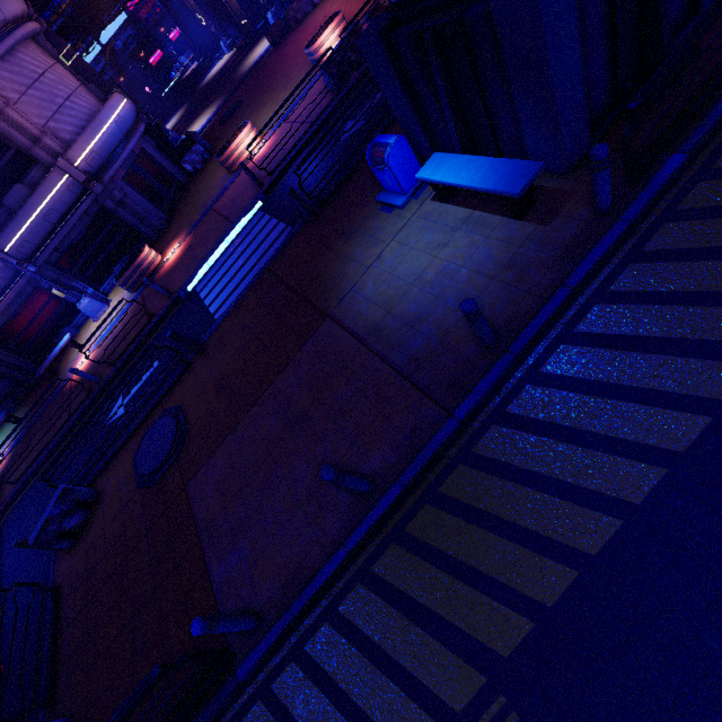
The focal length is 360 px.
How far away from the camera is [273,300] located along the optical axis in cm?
962

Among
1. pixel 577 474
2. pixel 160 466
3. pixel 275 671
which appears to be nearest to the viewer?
pixel 577 474

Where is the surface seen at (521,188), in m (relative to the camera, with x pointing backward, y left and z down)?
(-5.56, -2.48, -2.65)

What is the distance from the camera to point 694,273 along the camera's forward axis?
4578mm

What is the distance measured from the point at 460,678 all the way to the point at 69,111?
2325cm

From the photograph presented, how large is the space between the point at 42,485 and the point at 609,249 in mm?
18208

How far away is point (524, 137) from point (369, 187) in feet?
14.2

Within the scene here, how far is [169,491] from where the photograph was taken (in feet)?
27.3

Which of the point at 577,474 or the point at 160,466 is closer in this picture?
the point at 577,474

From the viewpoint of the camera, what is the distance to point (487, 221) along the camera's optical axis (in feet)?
21.8

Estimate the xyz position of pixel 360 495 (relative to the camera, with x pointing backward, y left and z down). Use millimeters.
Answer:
(-5559, 9, 2076)

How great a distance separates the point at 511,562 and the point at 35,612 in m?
12.4

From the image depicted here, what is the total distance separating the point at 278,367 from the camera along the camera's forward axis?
8188mm

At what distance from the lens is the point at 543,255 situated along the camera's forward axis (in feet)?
18.7

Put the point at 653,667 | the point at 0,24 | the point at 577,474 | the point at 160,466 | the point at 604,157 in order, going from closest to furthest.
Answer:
the point at 653,667
the point at 577,474
the point at 604,157
the point at 160,466
the point at 0,24

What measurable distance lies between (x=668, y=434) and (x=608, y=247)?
2.72 m

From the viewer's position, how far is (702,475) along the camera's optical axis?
3707mm

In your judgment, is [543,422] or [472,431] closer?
[543,422]

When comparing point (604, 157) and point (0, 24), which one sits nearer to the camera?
point (604, 157)

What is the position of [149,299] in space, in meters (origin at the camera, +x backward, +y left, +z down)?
(-15.32, 8.98, -2.61)

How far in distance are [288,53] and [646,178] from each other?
79.6ft

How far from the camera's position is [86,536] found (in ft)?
31.1

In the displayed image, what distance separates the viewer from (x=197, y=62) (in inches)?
1908
